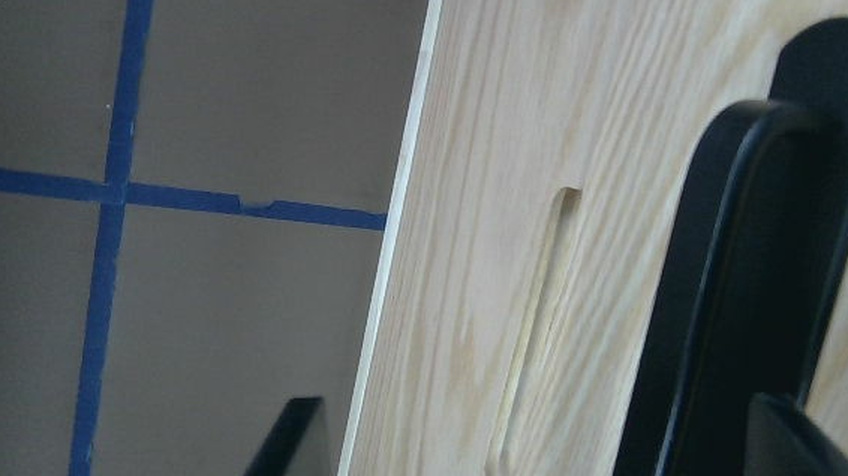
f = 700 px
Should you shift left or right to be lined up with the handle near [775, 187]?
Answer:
Right
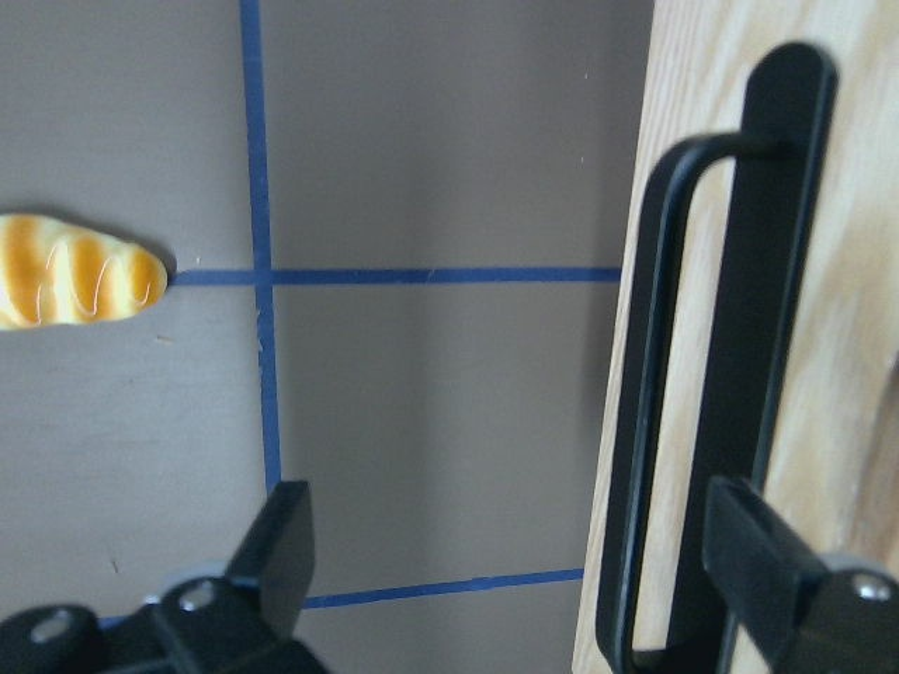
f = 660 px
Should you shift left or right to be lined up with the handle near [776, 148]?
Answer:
Right
